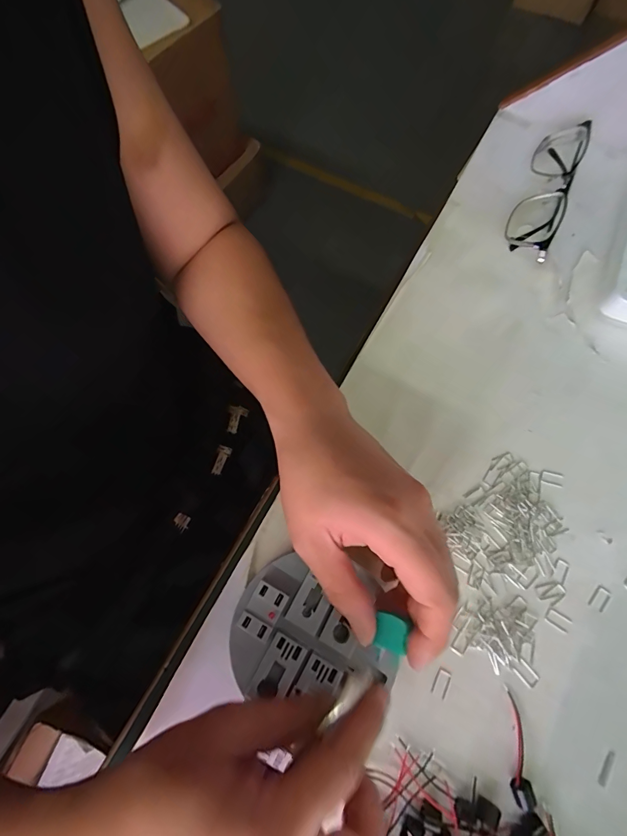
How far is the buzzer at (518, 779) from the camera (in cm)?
23.4
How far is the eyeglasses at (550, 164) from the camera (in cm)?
35.0
